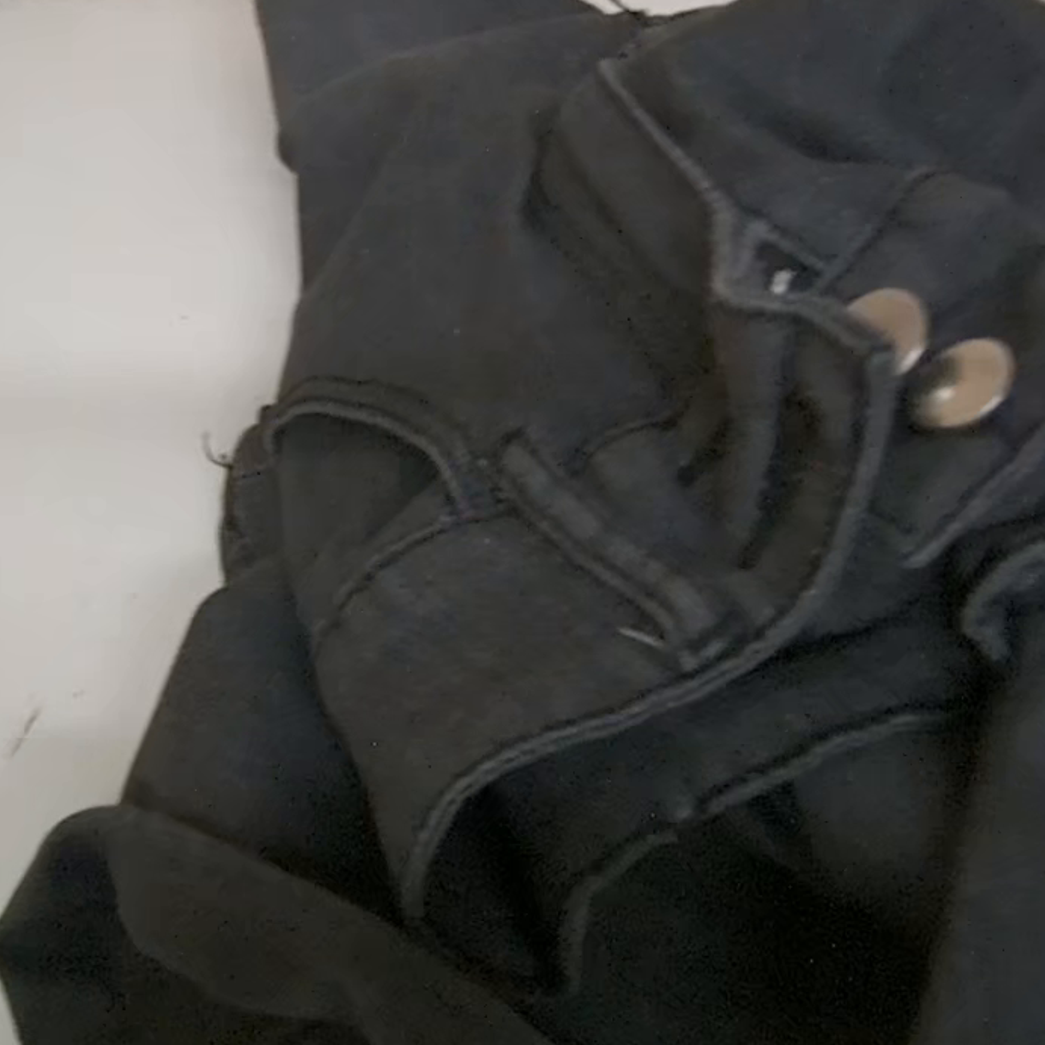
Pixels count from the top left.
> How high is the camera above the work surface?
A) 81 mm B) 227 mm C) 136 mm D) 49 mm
B
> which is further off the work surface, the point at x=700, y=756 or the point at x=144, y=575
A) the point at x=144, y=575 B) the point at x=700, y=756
B
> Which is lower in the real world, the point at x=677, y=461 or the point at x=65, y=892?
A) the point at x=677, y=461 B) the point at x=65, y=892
B
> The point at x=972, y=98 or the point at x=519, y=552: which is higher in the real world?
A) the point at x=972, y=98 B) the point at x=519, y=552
A
